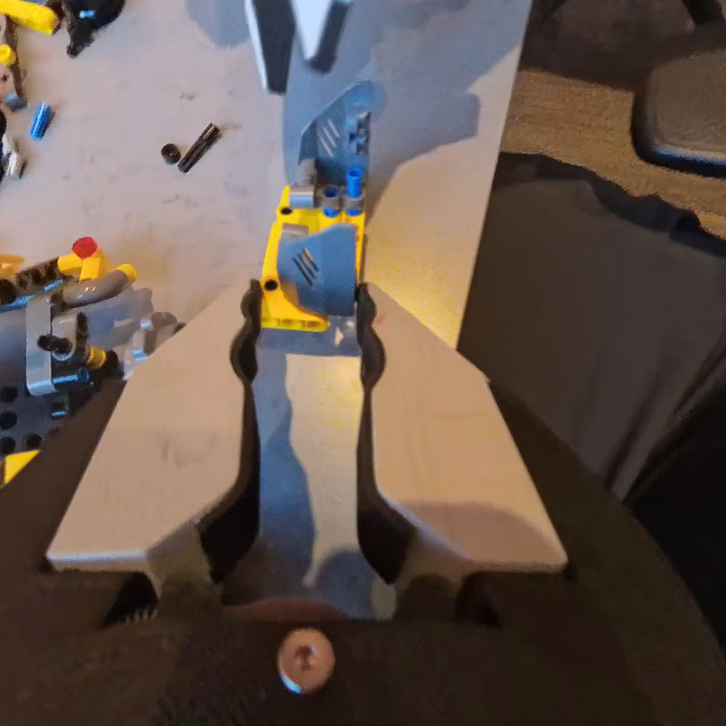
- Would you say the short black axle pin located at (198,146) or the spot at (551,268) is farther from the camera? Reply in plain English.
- Probably the spot at (551,268).
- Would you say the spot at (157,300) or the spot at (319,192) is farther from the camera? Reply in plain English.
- Probably the spot at (157,300).
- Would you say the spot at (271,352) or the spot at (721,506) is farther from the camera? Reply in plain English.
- Probably the spot at (721,506).
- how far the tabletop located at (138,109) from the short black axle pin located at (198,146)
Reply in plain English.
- Estimated: 42 millimetres.
